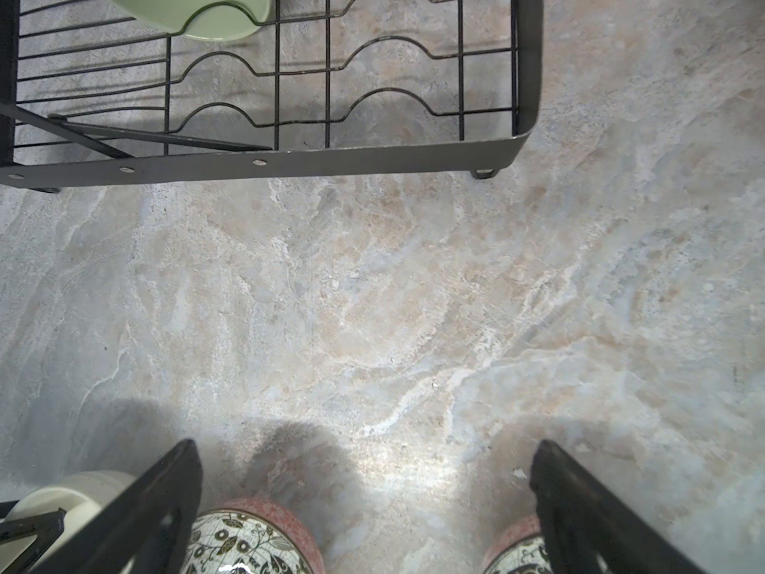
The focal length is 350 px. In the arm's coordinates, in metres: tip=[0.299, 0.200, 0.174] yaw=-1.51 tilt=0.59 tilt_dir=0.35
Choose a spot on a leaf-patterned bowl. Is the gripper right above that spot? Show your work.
Leaf-patterned bowl: pixel (247, 538)
Where the gripper would land: (414, 359)
Gap right in the image ≈ -0.092 m
Gap up in the image ≈ -0.089 m
Image right, in the arm's axes = (cos(yaw), sin(yaw)) = (cos(-1.51), sin(-1.51)) = (0.061, -0.998)
Image up, in the arm's axes = (-sin(yaw), cos(yaw)) = (0.998, 0.061)
Move = gap right × image right + gap up × image up = -0.092 × (0.061, -0.998) + (-0.089) × (0.998, 0.061) = (-0.094, 0.086) m
Goal = tip + move = (0.299, 0.200) + (-0.094, 0.086) = (0.205, 0.286) m
Distance to move = √((-0.094)² + 0.086²) = 0.127 m
Lined up (within 0.02 m)? 0.127 ≥ 0.02, so no
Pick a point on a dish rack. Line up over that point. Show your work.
Dish rack: pixel (69, 99)
Where the gripper would land: (414, 359)
Gap right in the image ≈ -0.306 m
Gap up in the image ≈ 0.204 m
Image right, in the arm's axes = (cos(yaw), sin(yaw)) = (cos(-1.51), sin(-1.51)) = (0.061, -0.998)
Image up, in the arm's axes = (-sin(yaw), cos(yaw)) = (0.998, 0.061)
Move = gap right × image right + gap up × image up = -0.306 × (0.061, -0.998) + 0.204 × (0.998, 0.061) = (0.185, 0.318) m
Goal = tip + move = (0.299, 0.200) + (0.185, 0.318) = (0.484, 0.518) m
Distance to move = √(0.185² + 0.318²) = 0.368 m
Lined up already (within 0.02 m)? 0.368 ≥ 0.02, so no
